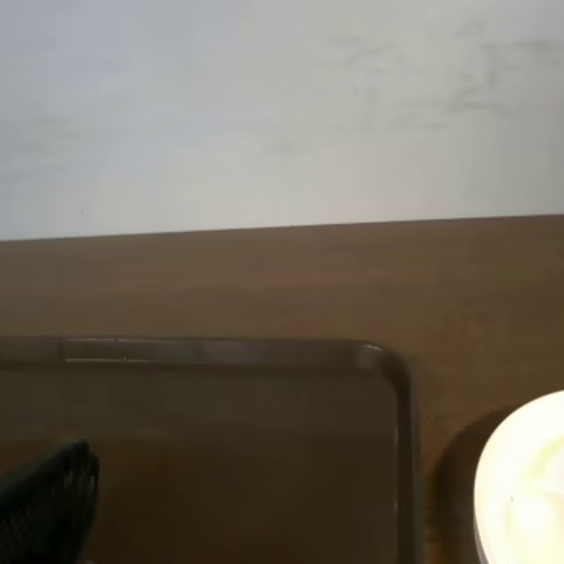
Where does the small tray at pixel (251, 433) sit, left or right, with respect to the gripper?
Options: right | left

left

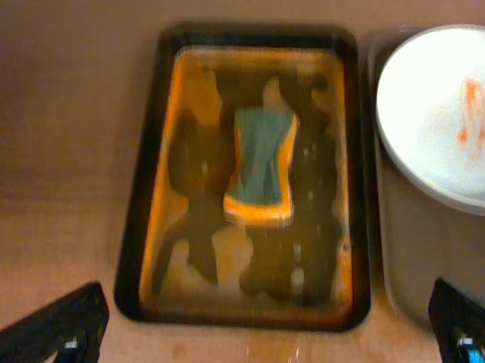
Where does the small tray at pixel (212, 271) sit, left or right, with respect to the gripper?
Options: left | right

left

